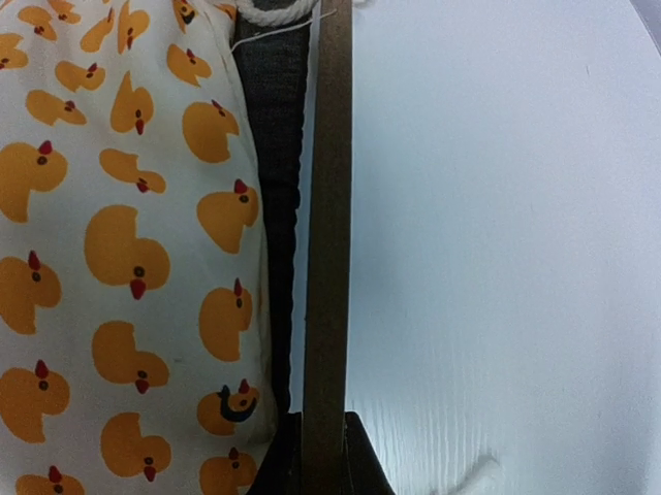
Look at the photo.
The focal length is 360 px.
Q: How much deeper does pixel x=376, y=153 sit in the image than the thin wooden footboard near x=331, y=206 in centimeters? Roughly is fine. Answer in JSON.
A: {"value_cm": 12}
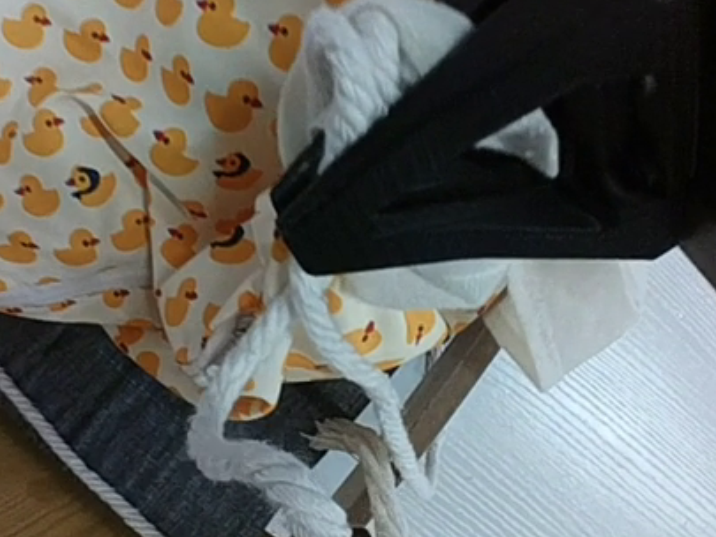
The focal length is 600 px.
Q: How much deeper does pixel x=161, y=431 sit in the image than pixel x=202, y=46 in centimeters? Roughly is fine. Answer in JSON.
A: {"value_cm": 7}
